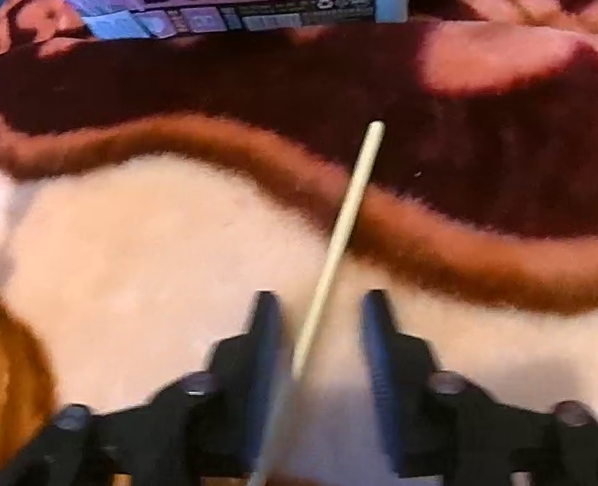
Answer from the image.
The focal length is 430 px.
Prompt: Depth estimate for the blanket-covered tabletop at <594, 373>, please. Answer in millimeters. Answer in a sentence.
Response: The distance between the lens and the blanket-covered tabletop at <594, 373> is 100 mm.

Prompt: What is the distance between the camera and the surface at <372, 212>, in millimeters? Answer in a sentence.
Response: The photo places the surface at <372, 212> at a depth of 135 mm.

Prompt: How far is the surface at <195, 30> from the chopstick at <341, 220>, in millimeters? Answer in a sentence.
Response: A string stretched from the surface at <195, 30> to the chopstick at <341, 220> would measure 131 mm.

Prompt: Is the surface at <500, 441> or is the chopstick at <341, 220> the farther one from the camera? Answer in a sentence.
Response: Checking the surface at <500, 441> against the chopstick at <341, 220>, the farther from the camera turns out to be the chopstick at <341, 220>.

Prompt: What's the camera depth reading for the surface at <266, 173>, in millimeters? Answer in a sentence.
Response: The surface at <266, 173> has a depth from the camera of 149 mm.

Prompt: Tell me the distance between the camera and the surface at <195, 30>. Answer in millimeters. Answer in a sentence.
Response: Seen from the camera, the surface at <195, 30> lies at a depth of 190 mm.

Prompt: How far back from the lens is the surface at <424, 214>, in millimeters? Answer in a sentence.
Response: The surface at <424, 214> lies at roughly 130 mm from the camera.

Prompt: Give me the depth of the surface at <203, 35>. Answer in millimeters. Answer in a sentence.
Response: Seen from the camera, the surface at <203, 35> lies at a depth of 189 mm.

